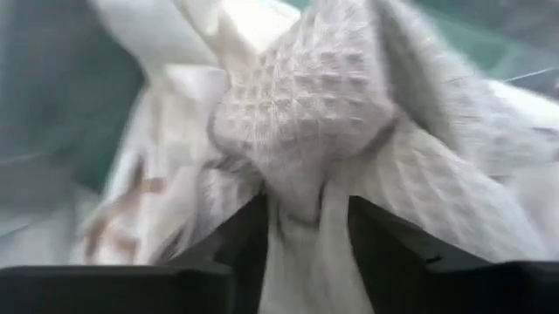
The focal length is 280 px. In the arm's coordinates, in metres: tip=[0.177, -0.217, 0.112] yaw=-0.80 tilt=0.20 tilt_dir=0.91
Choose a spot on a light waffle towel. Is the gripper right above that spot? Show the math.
Light waffle towel: at (301, 196)
Going straight down, the gripper lands at: (307, 202)
Offset right in the picture ≈ -0.002 m
Offset up in the picture ≈ 0.002 m
Picture right, in the arm's axes = (cos(yaw), sin(yaw)) = (cos(-0.80), sin(-0.80)) = (0.697, -0.717)
Picture up, in the arm's axes = (-sin(yaw), cos(yaw)) = (0.717, 0.697)
Move = offset right × picture right + offset up × picture up = -0.002 × (0.697, -0.717) + 0.002 × (0.717, 0.697) = (0.000, 0.003) m
Goal = tip + move = (0.177, -0.217) + (0.000, 0.003) = (0.177, -0.214) m
Distance to move = √(0.000² + 0.003²) = 0.003 m
Lined up (within 0.02 m)? 0.003 < 0.02, so yes
